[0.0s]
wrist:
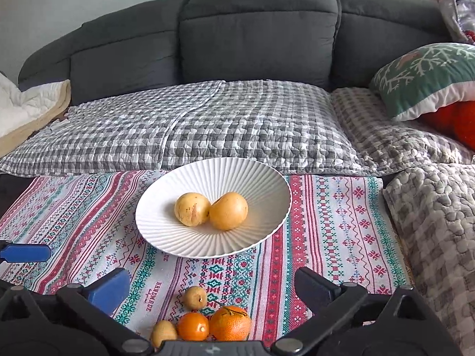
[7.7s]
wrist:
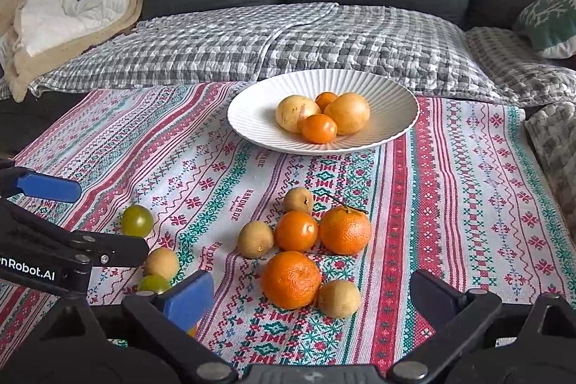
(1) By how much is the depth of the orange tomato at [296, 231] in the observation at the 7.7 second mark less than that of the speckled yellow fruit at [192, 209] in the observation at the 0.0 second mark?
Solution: 10.3 cm
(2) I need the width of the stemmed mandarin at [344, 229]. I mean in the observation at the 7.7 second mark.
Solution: 3.8 cm
